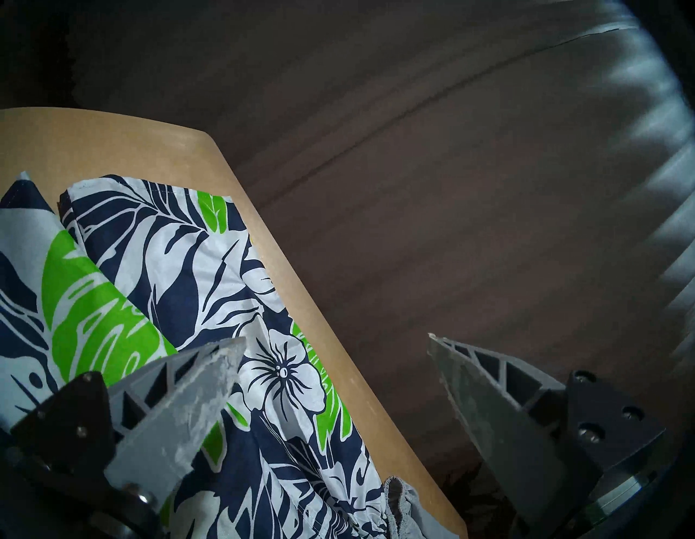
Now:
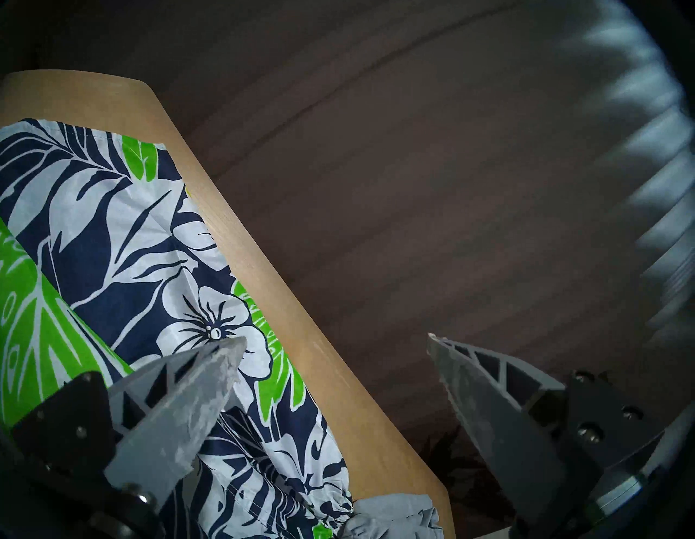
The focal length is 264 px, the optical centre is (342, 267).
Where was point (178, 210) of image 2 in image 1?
[245, 258]
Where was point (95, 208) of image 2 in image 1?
[182, 261]
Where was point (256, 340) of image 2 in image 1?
[312, 376]
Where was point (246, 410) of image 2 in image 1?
[307, 440]
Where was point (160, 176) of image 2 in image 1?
[230, 228]
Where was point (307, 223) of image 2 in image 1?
[338, 256]
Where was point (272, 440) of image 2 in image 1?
[327, 467]
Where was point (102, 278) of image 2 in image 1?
[193, 326]
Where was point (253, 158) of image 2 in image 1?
[290, 196]
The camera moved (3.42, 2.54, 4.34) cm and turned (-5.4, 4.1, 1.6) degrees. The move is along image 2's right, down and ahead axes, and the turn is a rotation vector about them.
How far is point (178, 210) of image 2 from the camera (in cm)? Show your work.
Same point in image 1: (245, 258)
Lens distortion: too large to triangulate
Depth ~ 27.9 cm
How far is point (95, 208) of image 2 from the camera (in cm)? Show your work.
Same point in image 1: (182, 261)
Lens distortion: too large to triangulate
Depth ~ 18.4 cm
